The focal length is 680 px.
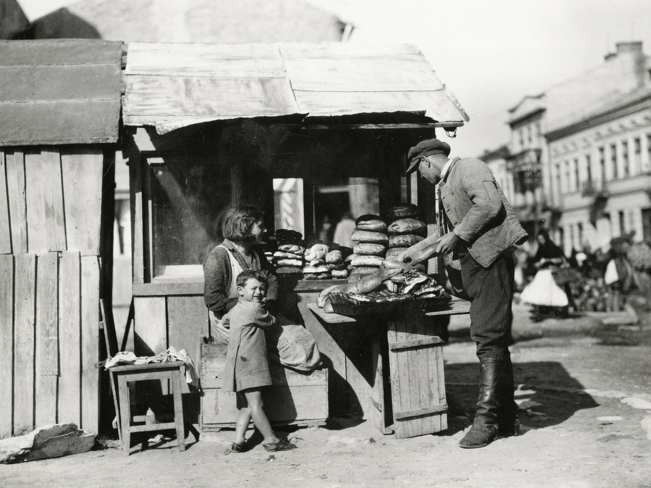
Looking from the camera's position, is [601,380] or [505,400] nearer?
[505,400]

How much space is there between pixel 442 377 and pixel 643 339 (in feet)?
28.5

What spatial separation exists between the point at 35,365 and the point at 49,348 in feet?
0.62

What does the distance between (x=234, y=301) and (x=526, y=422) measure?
2.87 metres

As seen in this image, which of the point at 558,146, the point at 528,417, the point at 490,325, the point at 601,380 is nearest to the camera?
the point at 490,325

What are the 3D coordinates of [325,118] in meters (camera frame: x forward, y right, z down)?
(6.18, 0.00, -1.14)

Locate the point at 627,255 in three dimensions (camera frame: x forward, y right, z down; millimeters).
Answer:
(18211, 8050, 311)

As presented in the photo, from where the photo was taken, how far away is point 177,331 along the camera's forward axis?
6.42 m

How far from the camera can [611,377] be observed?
8840mm

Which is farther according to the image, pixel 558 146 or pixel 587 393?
pixel 558 146

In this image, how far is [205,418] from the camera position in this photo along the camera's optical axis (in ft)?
19.0

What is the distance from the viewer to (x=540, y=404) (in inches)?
275

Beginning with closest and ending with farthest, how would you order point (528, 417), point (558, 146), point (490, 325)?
point (490, 325)
point (528, 417)
point (558, 146)

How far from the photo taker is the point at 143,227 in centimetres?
651

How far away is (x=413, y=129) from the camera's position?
6.58m

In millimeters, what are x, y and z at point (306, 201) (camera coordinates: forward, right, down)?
(7164, -204, -445)

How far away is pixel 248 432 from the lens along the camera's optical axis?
6.00 metres

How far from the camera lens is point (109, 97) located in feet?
20.7

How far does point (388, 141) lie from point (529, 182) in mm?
45289

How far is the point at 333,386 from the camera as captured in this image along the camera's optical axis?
6598 mm

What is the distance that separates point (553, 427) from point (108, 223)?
185 inches

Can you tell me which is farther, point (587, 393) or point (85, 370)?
point (587, 393)

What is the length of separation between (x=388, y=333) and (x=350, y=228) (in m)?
2.07
